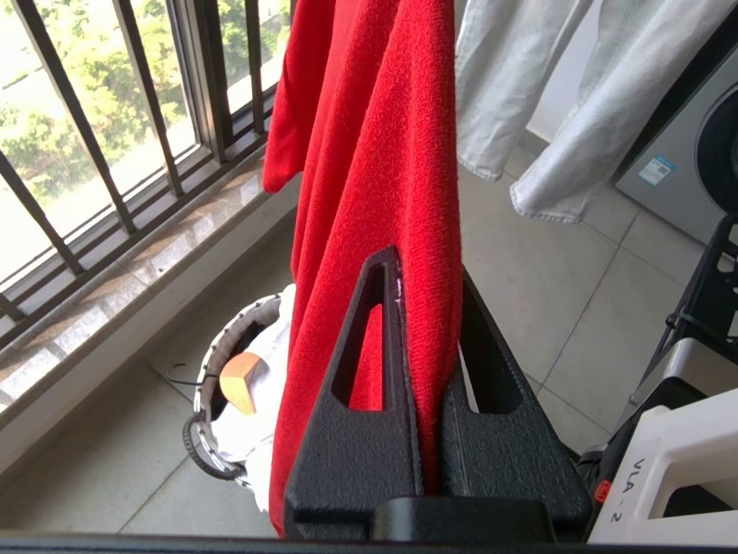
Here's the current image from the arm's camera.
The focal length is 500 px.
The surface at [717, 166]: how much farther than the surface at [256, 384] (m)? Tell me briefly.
Around 0.459 meters deeper.
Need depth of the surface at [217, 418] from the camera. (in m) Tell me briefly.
Maybe 0.953 meters.
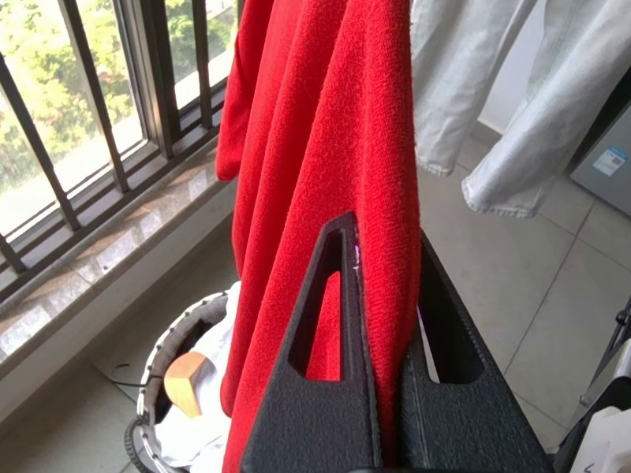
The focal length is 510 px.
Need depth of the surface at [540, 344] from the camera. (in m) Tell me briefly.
Maybe 1.478 meters.
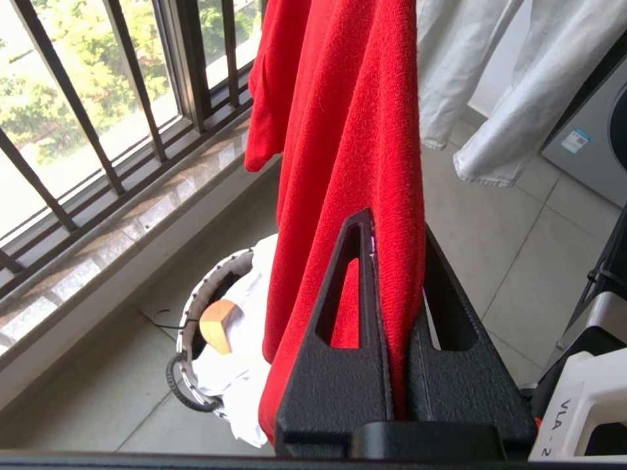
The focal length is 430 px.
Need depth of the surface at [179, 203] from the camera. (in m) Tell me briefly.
Maybe 1.131 meters.
